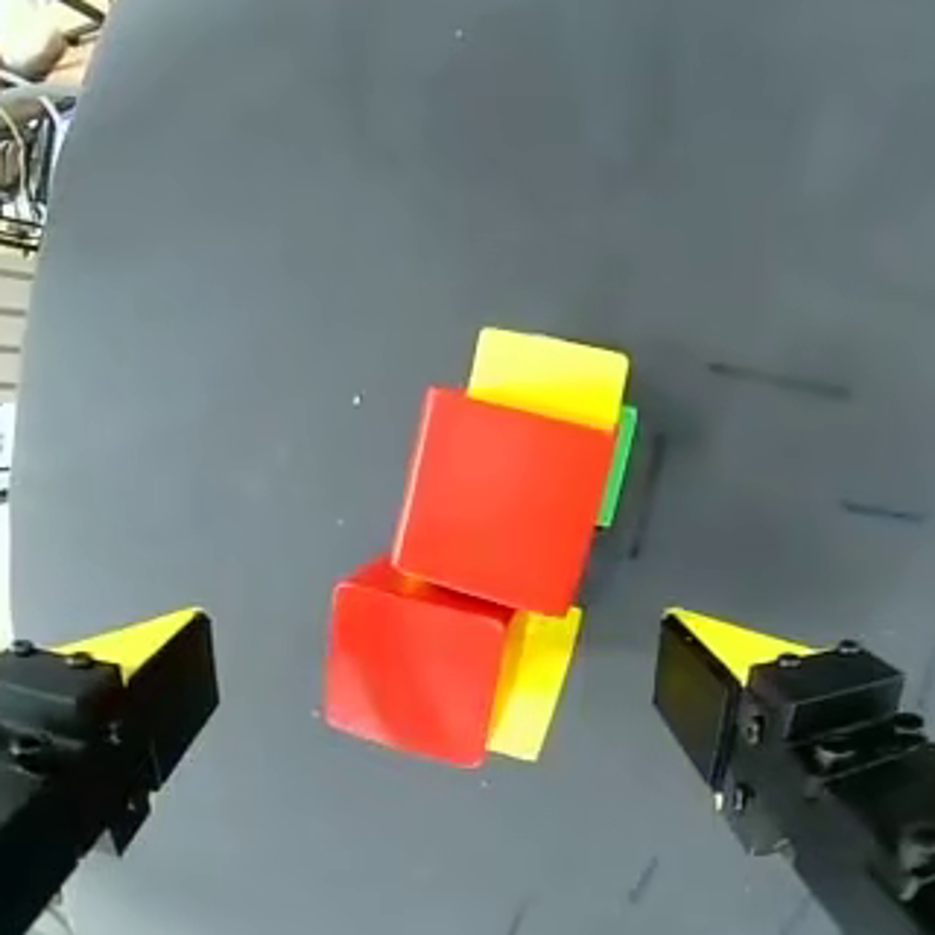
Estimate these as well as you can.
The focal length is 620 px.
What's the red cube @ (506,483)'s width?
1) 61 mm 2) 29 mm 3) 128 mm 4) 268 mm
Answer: 2) 29 mm
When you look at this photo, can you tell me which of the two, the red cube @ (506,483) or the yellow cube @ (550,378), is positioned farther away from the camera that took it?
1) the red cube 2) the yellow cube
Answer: 2) the yellow cube
